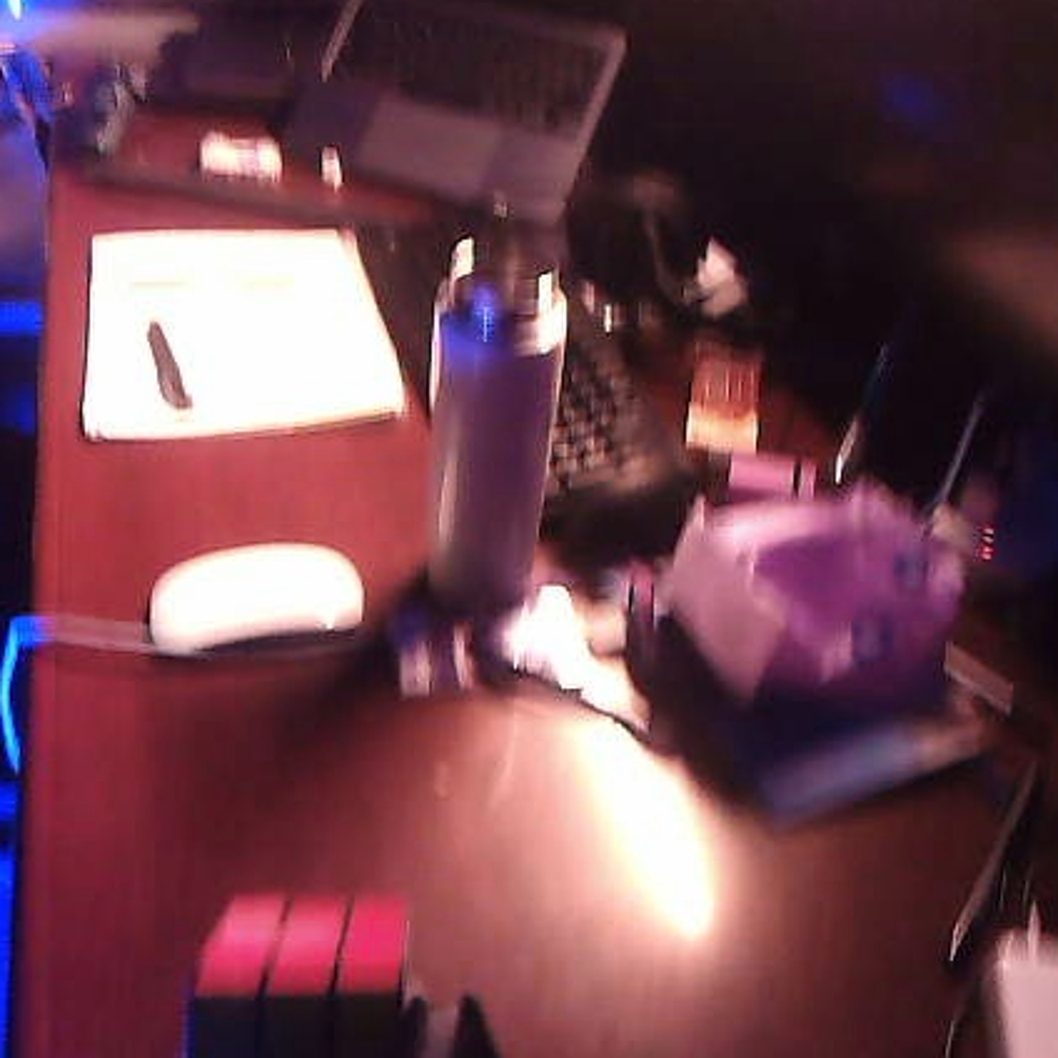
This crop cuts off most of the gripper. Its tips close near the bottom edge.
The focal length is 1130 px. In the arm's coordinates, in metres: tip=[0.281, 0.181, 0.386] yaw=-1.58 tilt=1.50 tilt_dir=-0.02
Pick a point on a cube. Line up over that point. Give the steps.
Cube: at (298, 1029)
Where the gripper would land: below the image
Error right in the image ≈ -0.036 m
Error up in the image ≈ 0.123 m
Image right, in the arm's axes = (cos(yaw), sin(yaw)) = (cos(-1.58), sin(-1.58)) = (-0.009, -1.000)
Image up, in the arm's axes = (-sin(yaw), cos(yaw)) = (1.000, -0.009)
Move = error right × image right + error up × image up = -0.036 × (-0.009, -1.000) + 0.123 × (1.000, -0.009) = (0.123, 0.035) m
Target = tip + move = (0.281, 0.181) + (0.123, 0.035) = (0.404, 0.216) m
Length of the move = √(0.123² + 0.035²) = 0.128 m
Already lined up (within 0.02 m)? 0.128 ≥ 0.02, so no
